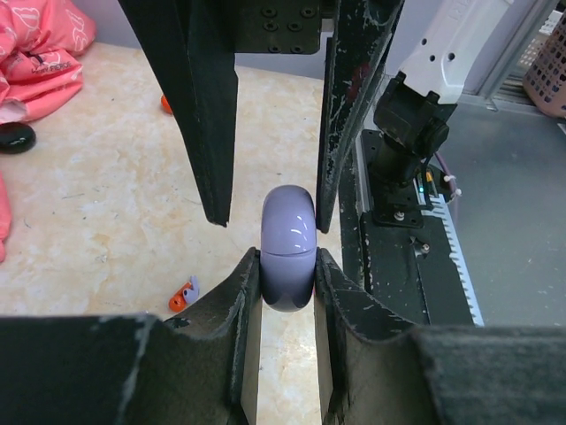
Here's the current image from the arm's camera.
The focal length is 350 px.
Q: Determine the physical width of the lilac charging case at (287, 256). (in cm) Reply in plain English.
A: The lilac charging case at (287, 256): about 1.9 cm.
Q: I'd like the real length of the lilac charging case at (287, 256), please. (in cm) Reply in plain English.
A: 4.7 cm.
Q: How far into the scene is the lilac charging case at (287, 256), counting from the camera? (in cm) Reply in plain English.
A: Its depth is about 11.7 cm.
